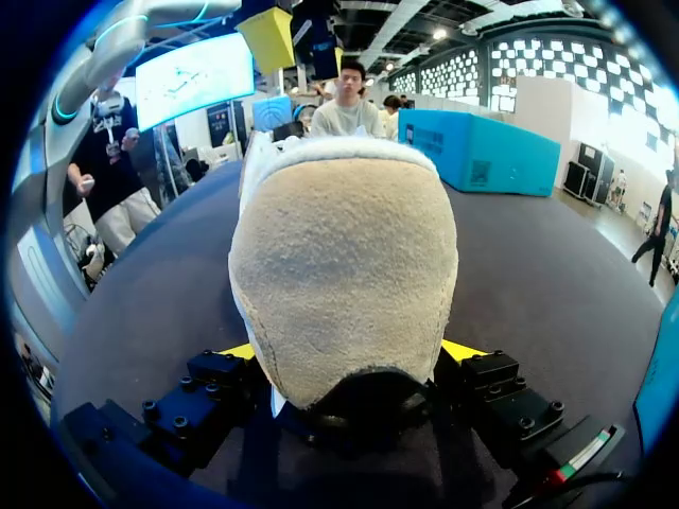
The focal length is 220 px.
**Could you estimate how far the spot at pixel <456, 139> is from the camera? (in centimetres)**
31.5

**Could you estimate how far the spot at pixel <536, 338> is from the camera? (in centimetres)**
12.0

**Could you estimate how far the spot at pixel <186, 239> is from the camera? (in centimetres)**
25.7

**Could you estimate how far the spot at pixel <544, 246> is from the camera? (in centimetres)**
21.4

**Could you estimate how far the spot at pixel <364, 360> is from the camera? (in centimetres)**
5.7

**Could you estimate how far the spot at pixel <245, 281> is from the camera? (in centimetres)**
5.6

